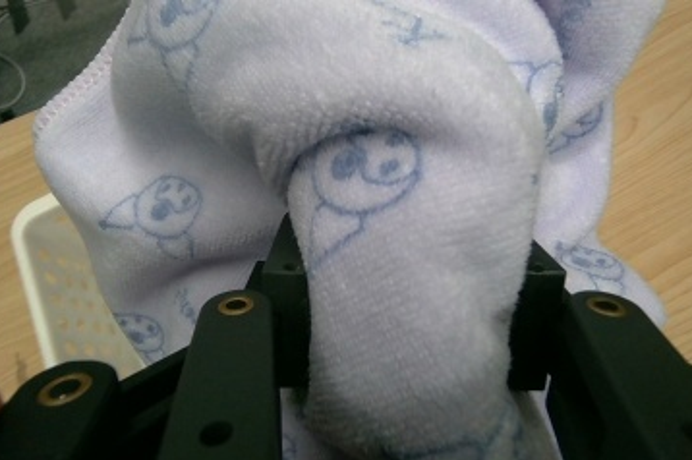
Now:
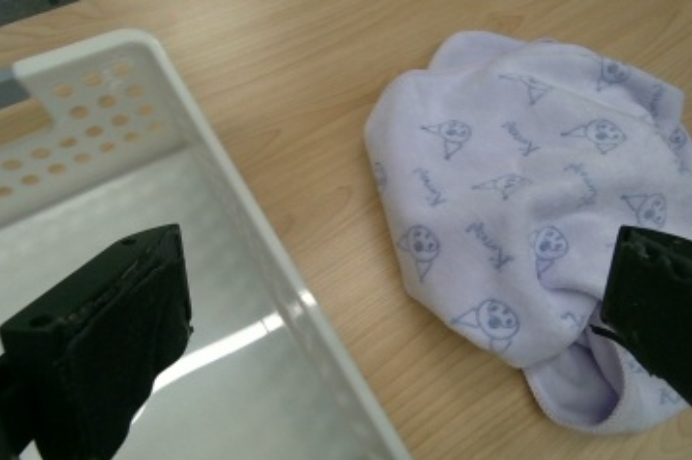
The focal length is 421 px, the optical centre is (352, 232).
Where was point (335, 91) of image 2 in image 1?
hidden
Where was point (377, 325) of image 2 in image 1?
hidden
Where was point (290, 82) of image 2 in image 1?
hidden
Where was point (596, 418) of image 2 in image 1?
hidden
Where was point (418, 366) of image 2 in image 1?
hidden
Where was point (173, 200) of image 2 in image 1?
hidden
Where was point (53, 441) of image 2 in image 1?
on the gripper
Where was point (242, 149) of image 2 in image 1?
hidden
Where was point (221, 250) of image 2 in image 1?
hidden
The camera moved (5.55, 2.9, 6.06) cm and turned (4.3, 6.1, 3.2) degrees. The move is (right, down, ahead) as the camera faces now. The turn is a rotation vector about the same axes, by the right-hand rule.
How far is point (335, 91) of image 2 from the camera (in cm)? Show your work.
In image 1: hidden, so can't triangulate
Depth by eye ≈ 30.6 cm
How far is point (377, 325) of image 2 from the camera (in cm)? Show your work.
In image 1: hidden, so can't triangulate
Depth by eye ≈ 24.2 cm
